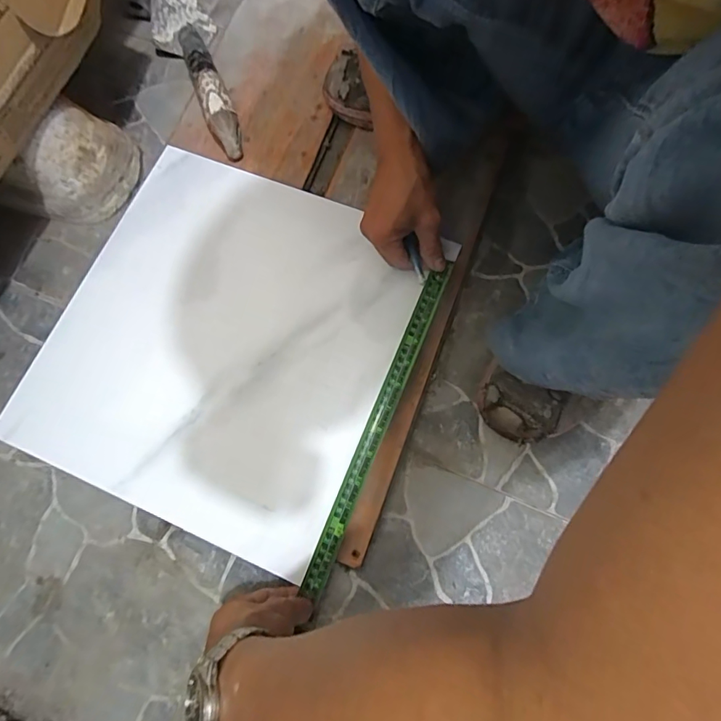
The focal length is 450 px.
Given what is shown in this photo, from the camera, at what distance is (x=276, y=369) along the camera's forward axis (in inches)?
19.43

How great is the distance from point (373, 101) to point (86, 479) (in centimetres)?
48.1

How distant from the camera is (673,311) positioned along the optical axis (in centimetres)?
14.6

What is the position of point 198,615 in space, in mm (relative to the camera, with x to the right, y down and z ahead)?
(-164, 259, 460)

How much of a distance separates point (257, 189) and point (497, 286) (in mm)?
321

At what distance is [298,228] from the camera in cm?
53.7

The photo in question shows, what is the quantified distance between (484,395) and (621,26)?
31.1 centimetres

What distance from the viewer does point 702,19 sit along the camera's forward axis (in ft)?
0.764

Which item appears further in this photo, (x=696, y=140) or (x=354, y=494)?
(x=354, y=494)

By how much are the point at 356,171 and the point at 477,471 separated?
392 millimetres

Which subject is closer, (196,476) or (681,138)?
(681,138)

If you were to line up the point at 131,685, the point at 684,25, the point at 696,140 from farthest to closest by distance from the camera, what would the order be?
the point at 131,685
the point at 684,25
the point at 696,140

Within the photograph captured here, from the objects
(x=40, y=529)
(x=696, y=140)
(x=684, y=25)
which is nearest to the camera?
(x=696, y=140)

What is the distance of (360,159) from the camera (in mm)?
565

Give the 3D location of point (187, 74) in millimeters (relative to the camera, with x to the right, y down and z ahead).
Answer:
(-242, -403, 631)

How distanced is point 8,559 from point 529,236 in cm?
68.3

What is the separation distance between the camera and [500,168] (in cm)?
54.7

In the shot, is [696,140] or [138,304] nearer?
[696,140]

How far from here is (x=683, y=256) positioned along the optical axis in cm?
11.9

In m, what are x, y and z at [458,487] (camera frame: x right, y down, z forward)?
(0.106, 0.135, 0.473)

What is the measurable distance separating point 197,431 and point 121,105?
48.6 centimetres

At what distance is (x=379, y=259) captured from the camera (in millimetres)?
512

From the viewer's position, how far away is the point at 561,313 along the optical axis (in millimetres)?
337
